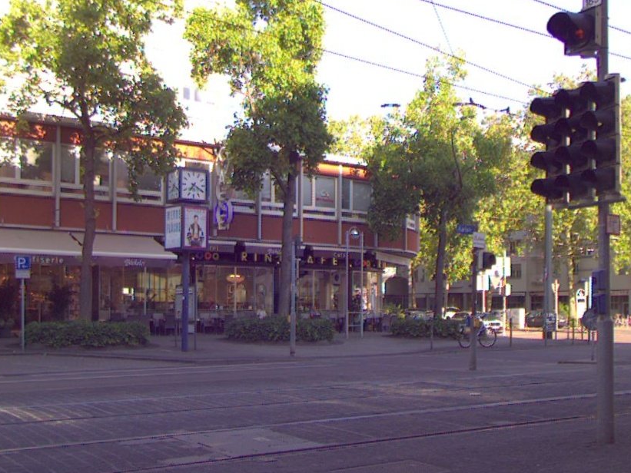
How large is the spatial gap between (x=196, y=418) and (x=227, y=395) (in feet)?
6.82

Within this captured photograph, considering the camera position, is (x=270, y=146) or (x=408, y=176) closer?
(x=270, y=146)

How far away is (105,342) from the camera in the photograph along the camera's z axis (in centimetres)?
2297

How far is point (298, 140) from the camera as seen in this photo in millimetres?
28466

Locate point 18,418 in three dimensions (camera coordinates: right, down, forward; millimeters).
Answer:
(-3377, 1974, 8281)

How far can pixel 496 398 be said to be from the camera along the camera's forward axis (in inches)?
427

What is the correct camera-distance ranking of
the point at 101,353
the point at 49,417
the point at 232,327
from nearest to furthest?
1. the point at 49,417
2. the point at 101,353
3. the point at 232,327

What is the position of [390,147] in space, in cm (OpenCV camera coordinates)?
(323, -372, 3409)

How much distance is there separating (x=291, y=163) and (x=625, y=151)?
47107 millimetres

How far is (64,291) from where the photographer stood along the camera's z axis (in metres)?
29.7

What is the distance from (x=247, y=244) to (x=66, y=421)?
990 inches

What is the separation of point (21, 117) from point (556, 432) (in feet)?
67.9

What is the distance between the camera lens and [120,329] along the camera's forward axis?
2335cm

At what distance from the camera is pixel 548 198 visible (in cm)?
783

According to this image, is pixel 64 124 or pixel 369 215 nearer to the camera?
pixel 64 124

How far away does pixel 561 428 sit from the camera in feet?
26.1

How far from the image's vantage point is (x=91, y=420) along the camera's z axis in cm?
820

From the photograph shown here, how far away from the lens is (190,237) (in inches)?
898

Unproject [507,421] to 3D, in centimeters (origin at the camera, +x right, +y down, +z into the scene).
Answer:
(218, 203, 864)

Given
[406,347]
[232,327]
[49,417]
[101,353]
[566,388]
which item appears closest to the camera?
[49,417]

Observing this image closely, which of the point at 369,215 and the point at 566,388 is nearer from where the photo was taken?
the point at 566,388

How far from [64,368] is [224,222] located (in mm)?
15879

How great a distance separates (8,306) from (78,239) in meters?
5.44
